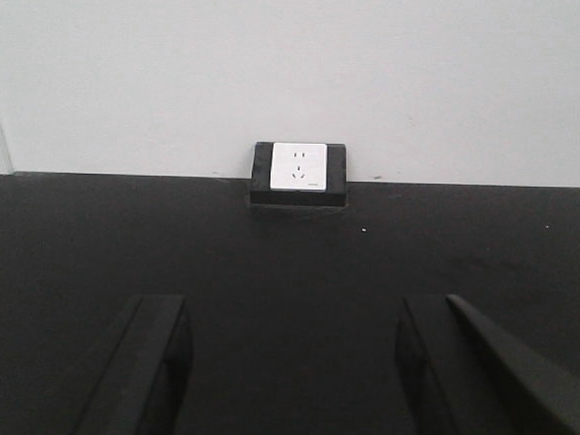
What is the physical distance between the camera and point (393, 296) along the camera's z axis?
0.573m

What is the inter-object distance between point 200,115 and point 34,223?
0.290 metres

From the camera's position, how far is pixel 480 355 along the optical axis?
0.091 m

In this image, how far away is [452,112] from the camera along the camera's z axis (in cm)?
75.8

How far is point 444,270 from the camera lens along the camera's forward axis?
61.5cm

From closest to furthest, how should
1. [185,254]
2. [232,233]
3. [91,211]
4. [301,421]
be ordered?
[301,421] → [185,254] → [232,233] → [91,211]

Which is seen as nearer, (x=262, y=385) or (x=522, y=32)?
(x=262, y=385)

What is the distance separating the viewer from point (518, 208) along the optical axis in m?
0.748

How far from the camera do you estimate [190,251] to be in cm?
65.0

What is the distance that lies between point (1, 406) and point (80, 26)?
53.4cm

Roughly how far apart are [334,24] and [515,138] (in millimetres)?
334

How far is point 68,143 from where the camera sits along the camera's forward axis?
2.715 ft

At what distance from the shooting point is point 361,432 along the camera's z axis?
1.390 feet

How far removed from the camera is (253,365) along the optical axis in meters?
0.486

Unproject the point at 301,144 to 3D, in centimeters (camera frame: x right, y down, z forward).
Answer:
(1.9, -11.7, 78.4)

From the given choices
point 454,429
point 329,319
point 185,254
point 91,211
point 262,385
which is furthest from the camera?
point 91,211

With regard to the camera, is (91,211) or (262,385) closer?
(262,385)

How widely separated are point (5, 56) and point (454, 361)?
0.859 metres

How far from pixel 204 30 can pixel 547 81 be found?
51.0 cm

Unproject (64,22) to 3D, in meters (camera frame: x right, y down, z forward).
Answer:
(-0.333, -0.289, 0.727)

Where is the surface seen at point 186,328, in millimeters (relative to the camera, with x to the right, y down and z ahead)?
(-24, 26, 116)

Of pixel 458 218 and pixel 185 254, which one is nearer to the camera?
pixel 185 254

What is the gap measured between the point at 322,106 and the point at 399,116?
0.397ft
